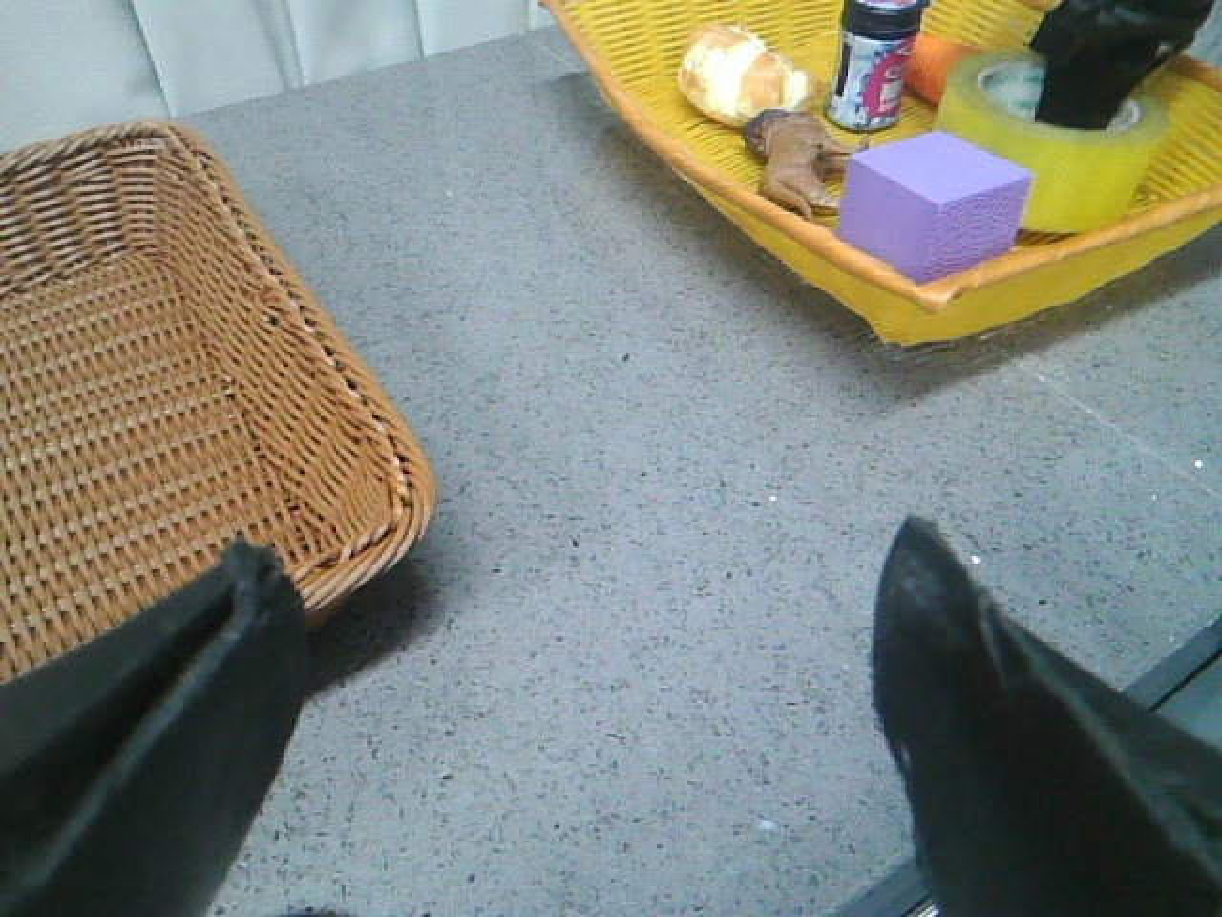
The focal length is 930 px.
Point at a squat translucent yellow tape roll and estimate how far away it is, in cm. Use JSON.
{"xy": [1089, 170], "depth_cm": 46.7}
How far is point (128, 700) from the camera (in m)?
0.073
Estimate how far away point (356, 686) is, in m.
0.327
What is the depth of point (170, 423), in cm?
40.8
